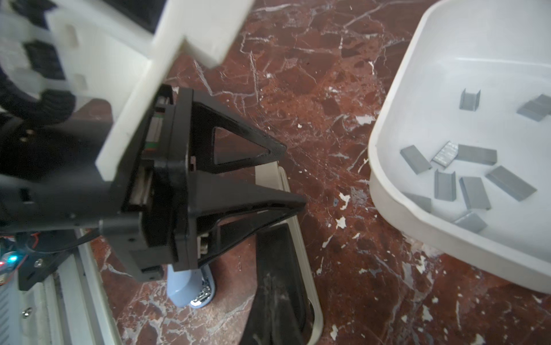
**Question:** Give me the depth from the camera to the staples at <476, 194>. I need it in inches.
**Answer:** 6.3 inches.

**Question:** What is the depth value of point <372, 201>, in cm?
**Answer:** 18.7 centimetres.

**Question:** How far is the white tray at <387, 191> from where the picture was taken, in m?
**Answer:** 0.125 metres.

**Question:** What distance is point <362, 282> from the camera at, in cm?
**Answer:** 15.9 centimetres.

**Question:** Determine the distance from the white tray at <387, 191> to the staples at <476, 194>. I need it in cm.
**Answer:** 10.3 centimetres.

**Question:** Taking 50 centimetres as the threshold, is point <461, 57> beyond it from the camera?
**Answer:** No.

